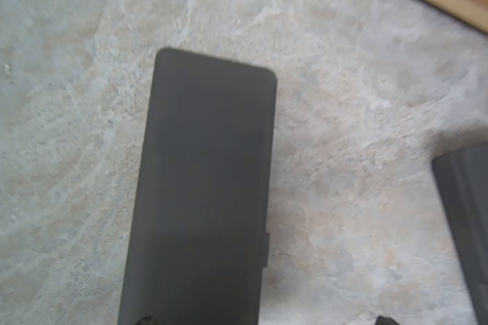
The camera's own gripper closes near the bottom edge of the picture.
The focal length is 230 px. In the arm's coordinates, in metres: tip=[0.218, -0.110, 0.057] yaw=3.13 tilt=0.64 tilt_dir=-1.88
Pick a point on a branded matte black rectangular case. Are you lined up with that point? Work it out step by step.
Branded matte black rectangular case: pixel (198, 247)
Going straight down, the gripper lands at: (258, 304)
Gap right in the image ≈ -0.030 m
Gap up in the image ≈ 0.029 m
Image right, in the arm's axes = (cos(yaw), sin(yaw)) = (cos(3.13), sin(3.13)) = (-1.000, 0.012)
Image up, in the arm's axes = (-sin(yaw), cos(yaw)) = (-0.012, -1.000)
Move = gap right × image right + gap up × image up = -0.030 × (-1.000, 0.012) + 0.029 × (-0.012, -1.000) = (0.030, -0.029) m
New position = tip + move = (0.218, -0.110) + (0.030, -0.029) = (0.248, -0.139) m
Distance to move = √(0.030² + (-0.029)²) = 0.042 m
Lined up (within 0.02 m)? 0.042 ≥ 0.02, so no
